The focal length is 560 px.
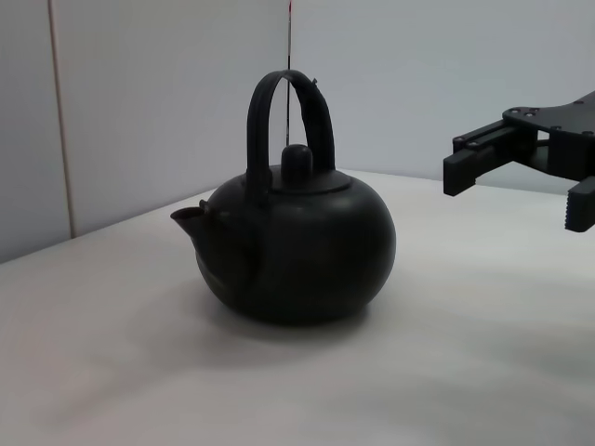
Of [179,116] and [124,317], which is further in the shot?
[179,116]

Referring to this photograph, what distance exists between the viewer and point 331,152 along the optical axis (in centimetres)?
40.3

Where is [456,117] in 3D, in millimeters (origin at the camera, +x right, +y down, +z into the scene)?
(215, -141, 745)

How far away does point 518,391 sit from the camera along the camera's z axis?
0.988 ft

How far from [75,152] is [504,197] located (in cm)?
48.5

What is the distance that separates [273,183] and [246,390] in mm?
126

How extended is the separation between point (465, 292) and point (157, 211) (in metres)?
0.339

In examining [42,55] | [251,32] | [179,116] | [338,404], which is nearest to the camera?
[338,404]

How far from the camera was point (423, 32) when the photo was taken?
2.406 ft

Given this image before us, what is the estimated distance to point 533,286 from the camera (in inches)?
17.02

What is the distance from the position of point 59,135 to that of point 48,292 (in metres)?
0.155

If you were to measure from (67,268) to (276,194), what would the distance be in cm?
21.0

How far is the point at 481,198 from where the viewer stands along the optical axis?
0.682 meters

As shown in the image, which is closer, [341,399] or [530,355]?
[341,399]

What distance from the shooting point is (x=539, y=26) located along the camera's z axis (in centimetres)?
67.4

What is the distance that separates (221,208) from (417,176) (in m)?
0.494

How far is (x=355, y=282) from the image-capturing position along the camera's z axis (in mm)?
344

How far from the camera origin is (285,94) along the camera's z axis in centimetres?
83.2

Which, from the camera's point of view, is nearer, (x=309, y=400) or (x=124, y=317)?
(x=309, y=400)

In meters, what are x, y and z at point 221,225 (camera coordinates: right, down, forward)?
(-0.038, 0.000, 0.309)

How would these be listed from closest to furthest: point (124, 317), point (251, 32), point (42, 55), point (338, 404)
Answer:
point (338, 404)
point (124, 317)
point (42, 55)
point (251, 32)

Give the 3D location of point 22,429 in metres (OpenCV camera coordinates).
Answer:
(-0.124, 0.095, 0.265)

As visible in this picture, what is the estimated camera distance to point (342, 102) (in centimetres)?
80.8
